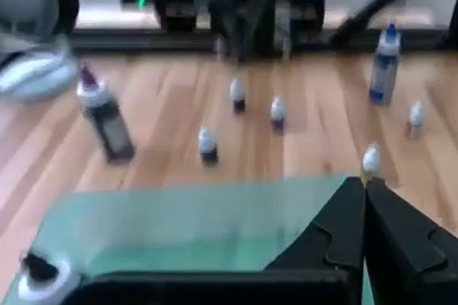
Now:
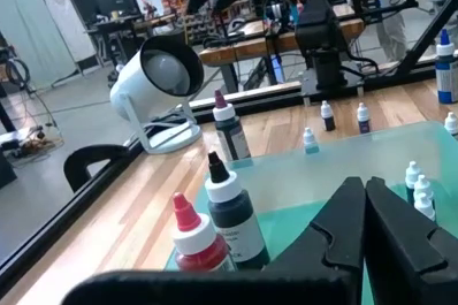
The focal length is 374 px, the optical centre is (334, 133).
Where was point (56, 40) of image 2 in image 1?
out of view
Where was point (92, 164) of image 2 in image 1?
out of view
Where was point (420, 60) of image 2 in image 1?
[361, 26]
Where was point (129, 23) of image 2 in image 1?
out of view
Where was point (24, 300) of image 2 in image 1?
out of view
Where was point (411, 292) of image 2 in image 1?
on the gripper
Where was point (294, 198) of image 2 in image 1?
[171, 237]
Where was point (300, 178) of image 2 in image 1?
[180, 221]
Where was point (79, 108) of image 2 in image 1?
out of view
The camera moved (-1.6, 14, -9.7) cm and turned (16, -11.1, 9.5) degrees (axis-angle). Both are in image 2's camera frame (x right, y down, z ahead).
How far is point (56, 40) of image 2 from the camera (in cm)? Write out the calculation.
Same point in image 1: out of view, so can't triangulate
Depth ≈ 401.6 cm
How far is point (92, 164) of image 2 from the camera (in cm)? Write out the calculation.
Same point in image 1: out of view, so can't triangulate
Depth ≈ 65.0 cm
